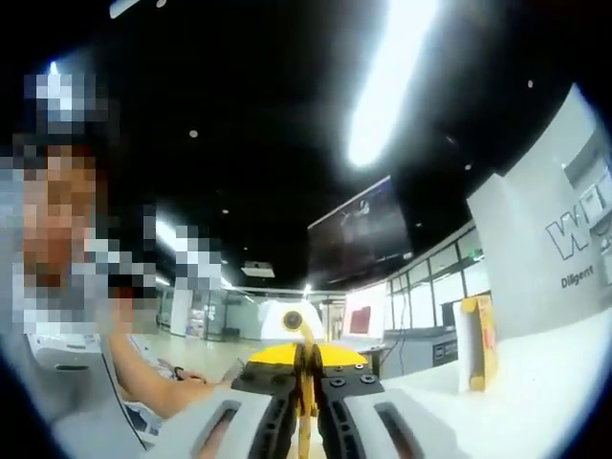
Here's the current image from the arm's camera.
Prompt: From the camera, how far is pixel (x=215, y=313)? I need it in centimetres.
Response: 483.2

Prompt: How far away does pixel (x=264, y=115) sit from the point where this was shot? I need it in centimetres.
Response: 168.0

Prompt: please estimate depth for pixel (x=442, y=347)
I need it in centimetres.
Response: 166.8

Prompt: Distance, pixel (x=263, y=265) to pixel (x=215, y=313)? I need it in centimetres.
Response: 191.9

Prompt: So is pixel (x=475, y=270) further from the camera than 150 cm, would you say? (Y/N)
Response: Y

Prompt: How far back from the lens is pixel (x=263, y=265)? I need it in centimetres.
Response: 485.6

